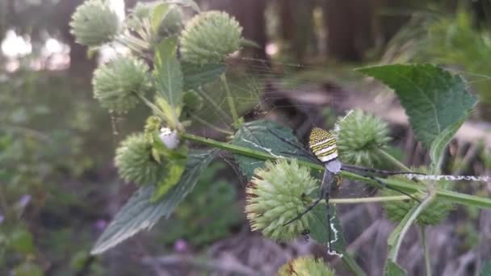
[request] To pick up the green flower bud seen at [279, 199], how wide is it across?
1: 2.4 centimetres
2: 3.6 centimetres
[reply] 1
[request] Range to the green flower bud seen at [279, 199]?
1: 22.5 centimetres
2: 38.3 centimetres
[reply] 1
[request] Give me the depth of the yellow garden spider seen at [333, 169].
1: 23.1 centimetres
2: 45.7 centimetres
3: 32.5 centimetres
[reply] 1
